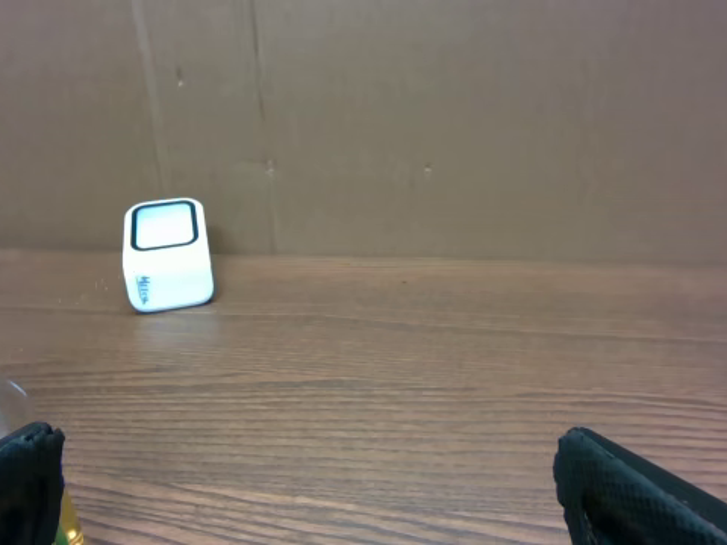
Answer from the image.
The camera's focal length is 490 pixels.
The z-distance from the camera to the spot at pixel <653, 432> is 36.0 cm.
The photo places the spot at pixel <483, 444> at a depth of 34.8 cm.
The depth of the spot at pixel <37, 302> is 53.4 cm.
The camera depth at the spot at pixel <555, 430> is 36.1 cm.
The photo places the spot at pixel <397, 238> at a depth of 63.1 cm.
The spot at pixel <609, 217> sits 59.6 cm from the camera.
